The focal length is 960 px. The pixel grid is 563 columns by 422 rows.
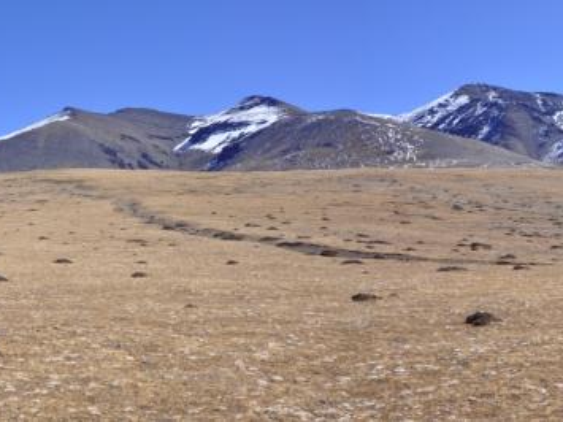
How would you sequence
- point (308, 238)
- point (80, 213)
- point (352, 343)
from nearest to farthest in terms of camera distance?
point (352, 343) < point (308, 238) < point (80, 213)

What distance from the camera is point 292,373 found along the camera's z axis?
1911 cm

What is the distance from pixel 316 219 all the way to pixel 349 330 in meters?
46.3

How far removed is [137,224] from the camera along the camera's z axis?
68.2m

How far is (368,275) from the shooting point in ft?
126

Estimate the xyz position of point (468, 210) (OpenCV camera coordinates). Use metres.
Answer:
(15.04, -0.06, 76.65)

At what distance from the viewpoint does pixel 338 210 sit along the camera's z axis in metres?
76.9

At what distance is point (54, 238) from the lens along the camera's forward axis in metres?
58.4

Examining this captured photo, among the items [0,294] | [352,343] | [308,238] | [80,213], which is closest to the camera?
[352,343]

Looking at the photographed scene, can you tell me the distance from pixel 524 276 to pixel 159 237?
27.9 metres

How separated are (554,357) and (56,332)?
1181 centimetres

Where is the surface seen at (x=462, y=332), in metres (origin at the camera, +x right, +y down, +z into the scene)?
(4.37, 2.93, 23.04)

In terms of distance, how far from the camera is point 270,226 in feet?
215

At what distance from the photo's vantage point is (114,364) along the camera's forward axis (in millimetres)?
20147

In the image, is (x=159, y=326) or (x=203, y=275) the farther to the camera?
(x=203, y=275)

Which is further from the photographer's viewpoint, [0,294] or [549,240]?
[549,240]

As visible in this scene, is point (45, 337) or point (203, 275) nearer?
point (45, 337)

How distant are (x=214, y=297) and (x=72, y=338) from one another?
8408 mm

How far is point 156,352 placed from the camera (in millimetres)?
21376

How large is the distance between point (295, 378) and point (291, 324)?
633cm

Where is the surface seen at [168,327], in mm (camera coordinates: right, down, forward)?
(-2840, 2952, 24573)

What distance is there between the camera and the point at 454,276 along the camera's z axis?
36.7 metres

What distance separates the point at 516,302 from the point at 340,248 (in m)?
23.9
